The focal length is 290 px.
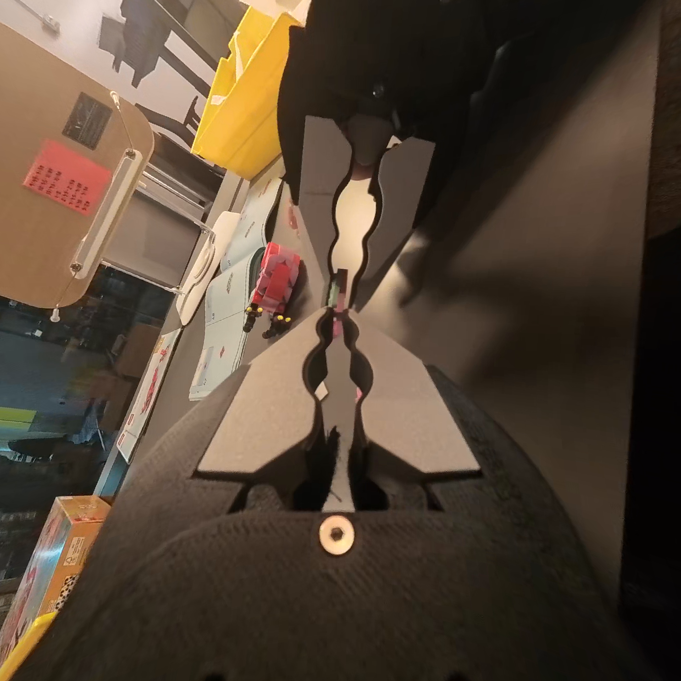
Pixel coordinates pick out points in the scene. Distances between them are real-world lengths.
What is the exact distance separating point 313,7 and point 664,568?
24.0cm

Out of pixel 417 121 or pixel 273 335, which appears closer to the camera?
pixel 417 121

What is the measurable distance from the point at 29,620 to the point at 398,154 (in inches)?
23.61

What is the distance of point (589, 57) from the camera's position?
0.512 ft

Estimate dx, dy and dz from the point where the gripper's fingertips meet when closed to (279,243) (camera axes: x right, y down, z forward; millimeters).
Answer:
(-77, -107, 207)

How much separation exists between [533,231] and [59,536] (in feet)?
1.987

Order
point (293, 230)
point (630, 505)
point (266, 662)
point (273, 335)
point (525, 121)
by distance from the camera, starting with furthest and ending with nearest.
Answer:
point (293, 230), point (273, 335), point (525, 121), point (630, 505), point (266, 662)

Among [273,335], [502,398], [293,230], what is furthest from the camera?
[293,230]

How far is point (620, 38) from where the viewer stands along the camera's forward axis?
148 millimetres

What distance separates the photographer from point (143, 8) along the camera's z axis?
1600mm

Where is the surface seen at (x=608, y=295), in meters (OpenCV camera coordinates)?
(0.110, -0.018, 0.117)

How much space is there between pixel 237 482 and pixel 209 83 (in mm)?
5995

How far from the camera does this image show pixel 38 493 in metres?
2.718

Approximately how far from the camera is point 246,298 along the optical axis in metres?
0.348

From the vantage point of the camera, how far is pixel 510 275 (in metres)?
0.147

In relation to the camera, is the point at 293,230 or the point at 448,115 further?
the point at 293,230

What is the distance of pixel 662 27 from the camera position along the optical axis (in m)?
0.136

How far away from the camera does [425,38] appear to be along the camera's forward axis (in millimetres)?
126

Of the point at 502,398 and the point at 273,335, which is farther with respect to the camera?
the point at 273,335

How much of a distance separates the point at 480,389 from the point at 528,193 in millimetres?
110

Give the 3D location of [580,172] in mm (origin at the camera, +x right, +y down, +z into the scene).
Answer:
(118, -82, 140)

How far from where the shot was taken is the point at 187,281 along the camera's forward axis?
0.601m

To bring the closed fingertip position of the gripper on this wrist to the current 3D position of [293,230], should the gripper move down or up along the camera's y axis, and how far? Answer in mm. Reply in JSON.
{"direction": "up", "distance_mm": 116}

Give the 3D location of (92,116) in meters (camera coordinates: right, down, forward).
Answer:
(-0.370, -0.333, 0.426)

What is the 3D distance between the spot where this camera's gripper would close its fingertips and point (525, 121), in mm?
161

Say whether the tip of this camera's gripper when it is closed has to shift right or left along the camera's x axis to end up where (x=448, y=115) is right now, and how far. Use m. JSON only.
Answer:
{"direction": "right", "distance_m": 0.052}

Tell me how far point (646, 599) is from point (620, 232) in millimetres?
132
